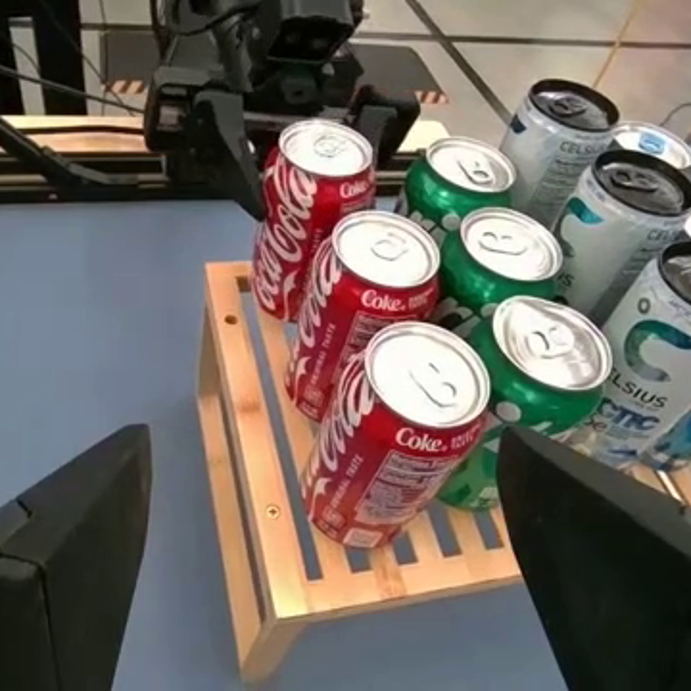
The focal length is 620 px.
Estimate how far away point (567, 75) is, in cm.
314.2
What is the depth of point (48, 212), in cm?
73.1
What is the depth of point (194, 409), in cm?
58.2
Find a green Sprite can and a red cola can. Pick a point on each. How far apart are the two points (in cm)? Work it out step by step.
Green Sprite can: at (503, 250), depth: about 32.0 cm
Red cola can: at (371, 288), depth: about 29.6 cm
Difference in the image plane: about 7.6 cm
Depth difference = 32.0 - 29.6 = 2.4 cm
Distance = sqrt(difference in the image plane^2 + depth difference^2) = sqrt(7.6^2 + 2.4^2) = 8.0 cm
